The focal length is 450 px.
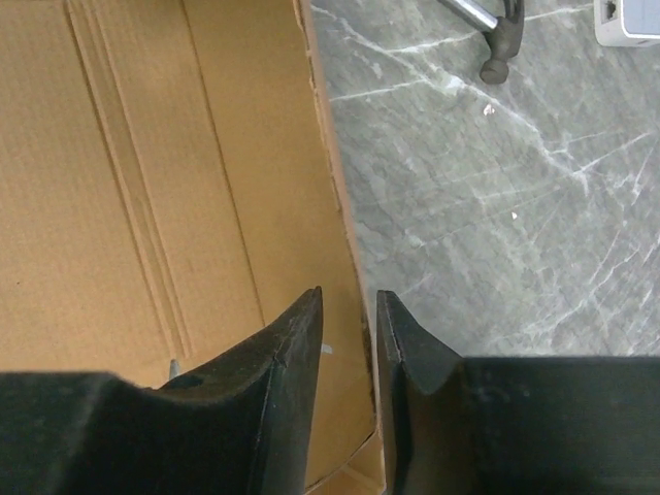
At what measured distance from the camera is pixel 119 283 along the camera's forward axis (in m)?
0.22

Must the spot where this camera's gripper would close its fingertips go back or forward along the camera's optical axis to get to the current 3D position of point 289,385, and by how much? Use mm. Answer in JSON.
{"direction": "back", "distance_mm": 56}

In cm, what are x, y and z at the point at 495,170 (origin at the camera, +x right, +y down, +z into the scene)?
(11.5, -5.3, 30.2)

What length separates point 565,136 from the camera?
324mm

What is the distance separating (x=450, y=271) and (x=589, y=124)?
0.17 m

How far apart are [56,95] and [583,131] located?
0.34 m

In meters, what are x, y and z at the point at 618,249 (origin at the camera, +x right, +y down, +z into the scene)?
(0.245, 0.001, 0.360)

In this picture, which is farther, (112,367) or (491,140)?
(491,140)

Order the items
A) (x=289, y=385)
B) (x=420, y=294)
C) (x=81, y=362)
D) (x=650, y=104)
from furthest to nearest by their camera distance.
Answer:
(x=650, y=104), (x=420, y=294), (x=81, y=362), (x=289, y=385)

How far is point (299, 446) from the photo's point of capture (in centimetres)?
10.6

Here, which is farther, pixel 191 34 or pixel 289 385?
pixel 191 34

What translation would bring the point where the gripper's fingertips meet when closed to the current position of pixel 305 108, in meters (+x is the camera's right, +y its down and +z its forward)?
(-0.015, -0.068, 0.013)

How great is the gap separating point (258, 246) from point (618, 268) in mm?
314

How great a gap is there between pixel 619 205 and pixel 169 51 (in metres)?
0.35

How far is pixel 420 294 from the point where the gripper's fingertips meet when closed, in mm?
150

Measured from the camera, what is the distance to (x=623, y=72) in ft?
1.12

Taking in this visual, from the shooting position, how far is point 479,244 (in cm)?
30.3

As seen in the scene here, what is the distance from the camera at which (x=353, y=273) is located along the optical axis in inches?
6.45

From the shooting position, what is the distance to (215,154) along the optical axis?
230mm

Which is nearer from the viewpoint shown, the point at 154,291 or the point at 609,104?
the point at 154,291

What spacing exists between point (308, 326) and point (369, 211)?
0.516ft

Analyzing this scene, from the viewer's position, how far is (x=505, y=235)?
31.1cm

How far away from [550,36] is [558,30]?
0.01 metres

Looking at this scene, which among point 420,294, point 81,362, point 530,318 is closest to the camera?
point 81,362

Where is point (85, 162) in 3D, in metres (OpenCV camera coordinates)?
(-0.110, -0.038, 0.210)

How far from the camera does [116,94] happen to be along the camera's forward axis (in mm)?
212

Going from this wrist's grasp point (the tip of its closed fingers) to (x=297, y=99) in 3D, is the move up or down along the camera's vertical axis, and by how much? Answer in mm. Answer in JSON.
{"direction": "up", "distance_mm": 72}
